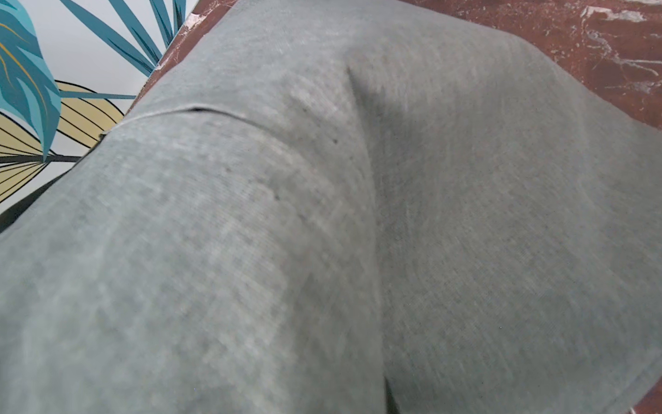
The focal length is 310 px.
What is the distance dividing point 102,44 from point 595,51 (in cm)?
51.3

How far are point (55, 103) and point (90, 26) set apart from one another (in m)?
0.10

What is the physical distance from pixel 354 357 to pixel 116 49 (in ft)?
1.58

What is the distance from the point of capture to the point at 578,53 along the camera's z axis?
21.7cm

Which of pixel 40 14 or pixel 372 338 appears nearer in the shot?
pixel 372 338

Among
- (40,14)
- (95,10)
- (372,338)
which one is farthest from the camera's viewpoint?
(95,10)

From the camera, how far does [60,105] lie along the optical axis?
390mm

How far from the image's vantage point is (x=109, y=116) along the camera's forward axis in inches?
17.25

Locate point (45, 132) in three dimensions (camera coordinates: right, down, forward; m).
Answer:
(-0.348, -0.086, 0.393)

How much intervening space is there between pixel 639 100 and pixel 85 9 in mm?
537

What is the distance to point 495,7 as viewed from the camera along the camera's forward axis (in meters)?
0.24

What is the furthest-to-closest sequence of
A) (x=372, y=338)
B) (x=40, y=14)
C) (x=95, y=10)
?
(x=95, y=10)
(x=40, y=14)
(x=372, y=338)

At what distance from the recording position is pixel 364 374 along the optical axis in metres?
0.08

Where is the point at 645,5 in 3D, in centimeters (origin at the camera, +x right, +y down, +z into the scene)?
(22.7, -13.5, 20.6)

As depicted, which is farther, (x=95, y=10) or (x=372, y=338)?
(x=95, y=10)

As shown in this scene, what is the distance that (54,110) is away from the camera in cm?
38.8

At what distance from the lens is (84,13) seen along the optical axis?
0.36 metres

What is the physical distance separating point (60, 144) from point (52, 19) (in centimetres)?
14.3

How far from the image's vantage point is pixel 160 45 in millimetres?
437

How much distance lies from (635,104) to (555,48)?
64 mm

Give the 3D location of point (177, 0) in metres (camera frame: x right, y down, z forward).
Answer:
(-0.212, -0.268, 0.423)

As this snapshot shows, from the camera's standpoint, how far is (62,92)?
1.257 feet
